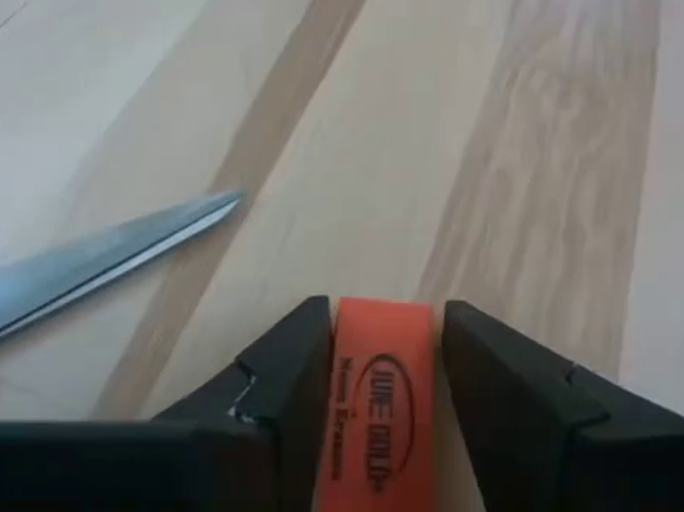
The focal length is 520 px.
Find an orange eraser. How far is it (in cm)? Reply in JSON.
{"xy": [378, 450], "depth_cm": 7.6}
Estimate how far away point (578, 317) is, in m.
0.090
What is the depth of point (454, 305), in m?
0.093
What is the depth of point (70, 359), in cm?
7.8
